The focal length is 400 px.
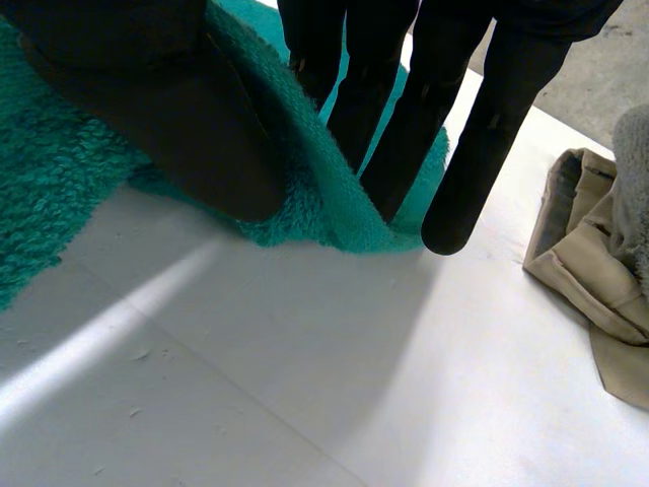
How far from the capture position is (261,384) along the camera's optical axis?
12.2cm

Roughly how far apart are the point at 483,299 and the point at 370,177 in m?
0.085

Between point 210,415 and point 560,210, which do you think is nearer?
point 210,415

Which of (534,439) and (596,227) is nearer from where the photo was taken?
(534,439)

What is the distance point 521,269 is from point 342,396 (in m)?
0.136

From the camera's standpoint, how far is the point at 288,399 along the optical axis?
12.2 cm

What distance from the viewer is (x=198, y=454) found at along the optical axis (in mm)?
105

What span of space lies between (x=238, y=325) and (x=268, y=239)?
35 mm

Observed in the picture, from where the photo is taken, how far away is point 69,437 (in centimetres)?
9.7

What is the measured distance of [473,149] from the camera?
0.131 meters

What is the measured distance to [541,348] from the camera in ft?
0.580

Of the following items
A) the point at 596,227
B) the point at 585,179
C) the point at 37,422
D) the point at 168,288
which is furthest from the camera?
the point at 585,179

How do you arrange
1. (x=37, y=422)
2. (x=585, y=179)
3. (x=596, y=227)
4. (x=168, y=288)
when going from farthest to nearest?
(x=585, y=179)
(x=596, y=227)
(x=168, y=288)
(x=37, y=422)

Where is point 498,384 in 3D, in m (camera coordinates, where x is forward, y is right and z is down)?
(0.155, 0.069, 0.056)

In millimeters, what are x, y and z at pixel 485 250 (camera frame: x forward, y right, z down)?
(214, 88, 5)

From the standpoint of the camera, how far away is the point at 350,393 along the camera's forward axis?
13.1 centimetres

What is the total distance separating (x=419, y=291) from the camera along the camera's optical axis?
0.173m

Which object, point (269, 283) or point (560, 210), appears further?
point (560, 210)

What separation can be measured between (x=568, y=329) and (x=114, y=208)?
0.681 feet

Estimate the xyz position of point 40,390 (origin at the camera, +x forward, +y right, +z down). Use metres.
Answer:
(0.101, -0.072, 0.038)

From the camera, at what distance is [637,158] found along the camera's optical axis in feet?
0.740

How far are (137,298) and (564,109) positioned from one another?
566 mm
